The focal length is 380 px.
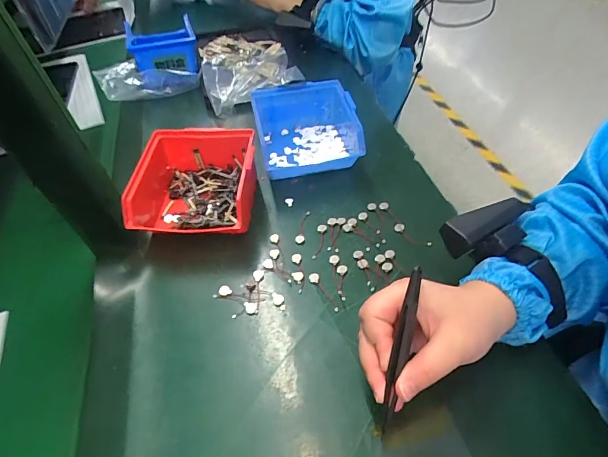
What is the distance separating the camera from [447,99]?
1.60 metres

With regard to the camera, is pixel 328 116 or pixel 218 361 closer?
pixel 218 361

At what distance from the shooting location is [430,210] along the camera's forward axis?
0.43 m

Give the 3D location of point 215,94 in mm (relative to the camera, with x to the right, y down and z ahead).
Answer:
(-132, -199, 562)

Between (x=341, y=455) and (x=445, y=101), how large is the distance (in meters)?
1.59

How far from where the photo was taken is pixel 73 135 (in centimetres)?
31.3

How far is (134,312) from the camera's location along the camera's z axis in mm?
356

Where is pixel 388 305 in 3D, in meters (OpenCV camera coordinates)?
(0.059, 0.054, 0.268)

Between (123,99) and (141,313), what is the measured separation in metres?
0.39

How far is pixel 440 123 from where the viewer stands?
5.097 ft

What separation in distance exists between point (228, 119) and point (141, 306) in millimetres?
313

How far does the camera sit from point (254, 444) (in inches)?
11.41

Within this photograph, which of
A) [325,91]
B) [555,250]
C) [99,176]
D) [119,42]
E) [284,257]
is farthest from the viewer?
[119,42]

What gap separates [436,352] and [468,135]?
1330 millimetres

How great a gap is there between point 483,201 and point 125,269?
1251 mm

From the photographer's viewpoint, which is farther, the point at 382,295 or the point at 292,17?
the point at 292,17

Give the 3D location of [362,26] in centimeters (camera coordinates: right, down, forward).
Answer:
(9.3, -32.3, 60.6)

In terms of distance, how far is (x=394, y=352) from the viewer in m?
0.26

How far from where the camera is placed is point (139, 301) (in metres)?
0.36

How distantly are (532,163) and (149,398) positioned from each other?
4.679ft

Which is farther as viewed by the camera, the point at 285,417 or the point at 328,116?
the point at 328,116

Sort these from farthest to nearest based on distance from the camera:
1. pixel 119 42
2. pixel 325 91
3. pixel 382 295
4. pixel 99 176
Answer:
1. pixel 119 42
2. pixel 325 91
3. pixel 99 176
4. pixel 382 295

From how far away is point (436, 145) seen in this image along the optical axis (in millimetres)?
1477
